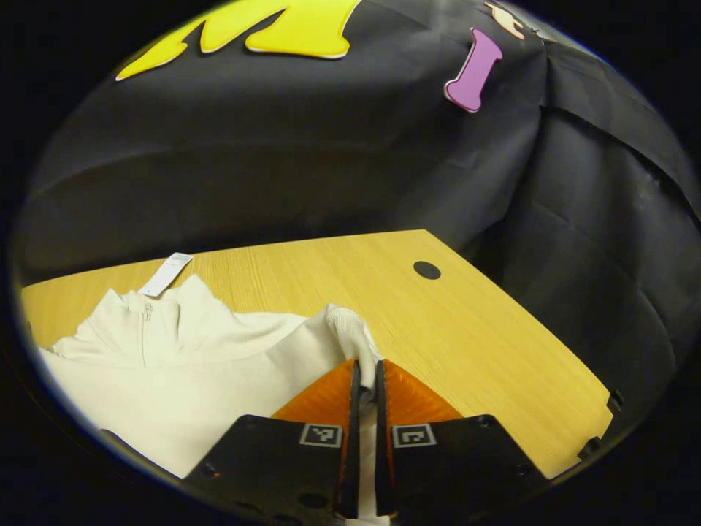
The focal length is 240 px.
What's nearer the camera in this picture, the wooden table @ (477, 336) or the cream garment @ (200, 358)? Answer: the cream garment
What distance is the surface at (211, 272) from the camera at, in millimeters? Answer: 267 mm
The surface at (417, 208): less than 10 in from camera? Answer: no
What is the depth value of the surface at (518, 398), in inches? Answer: 6.8 in
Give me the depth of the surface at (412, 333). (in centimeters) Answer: 24.9 cm
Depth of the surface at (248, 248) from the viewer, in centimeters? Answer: 32.3 cm
